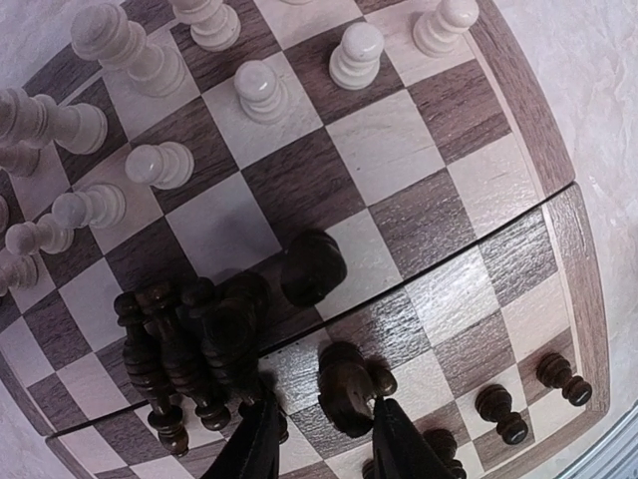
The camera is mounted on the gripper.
### Can you tell how far the spot at pixel (63, 317) is from the camera in cm?
Around 11.7cm.

### How far is the spot at pixel (206, 173) from where the picture was taken in cm?
Around 11.0cm.

### Give me the range from the camera to the spot at pixel (615, 280). Give it in cm.
Around 15.0cm.

### Judge whether the spot at pixel (46, 452) lies more than 10cm away from the camera.
Yes.

### What depth does the camera see the spot at pixel (592, 256) at in cm?
Around 12.0cm.

### Tell me the distance between the camera and the spot at pixel (91, 259). Give it in cm.
Around 11.4cm.

### How far into the scene is the spot at pixel (133, 448), counting from the camera in cm?
Around 12.8cm.

